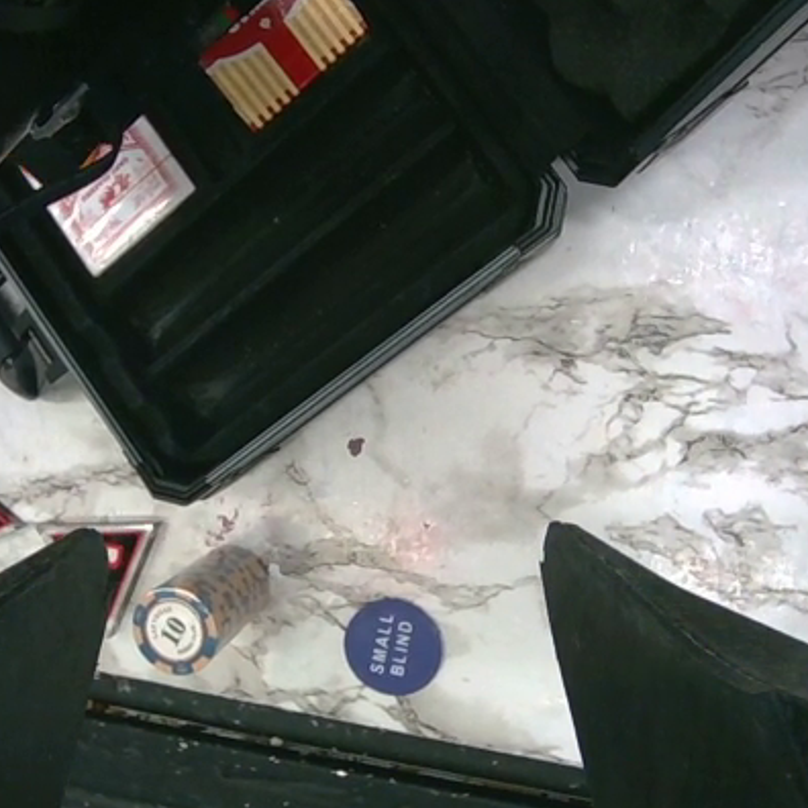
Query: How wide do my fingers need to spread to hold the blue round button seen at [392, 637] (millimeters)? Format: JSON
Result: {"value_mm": 47}
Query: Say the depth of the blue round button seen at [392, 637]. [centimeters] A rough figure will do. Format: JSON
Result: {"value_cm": 39}
